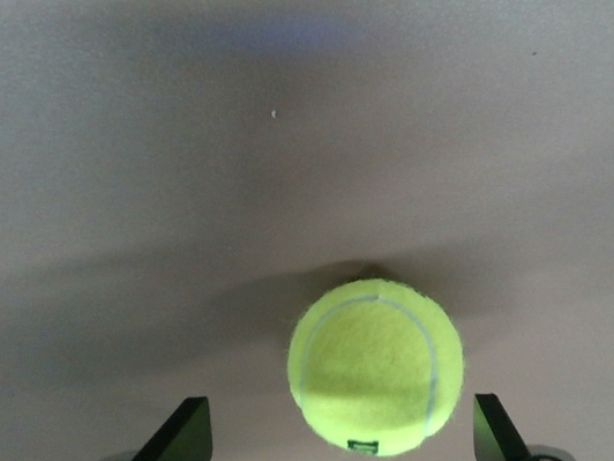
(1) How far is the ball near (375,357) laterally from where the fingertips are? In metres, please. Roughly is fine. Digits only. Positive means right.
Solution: +0.01
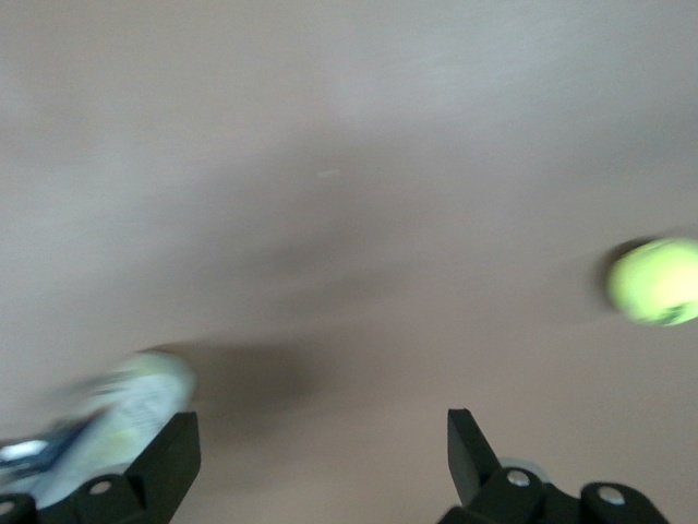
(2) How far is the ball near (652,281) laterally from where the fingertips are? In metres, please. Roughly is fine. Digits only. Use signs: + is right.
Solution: +0.24
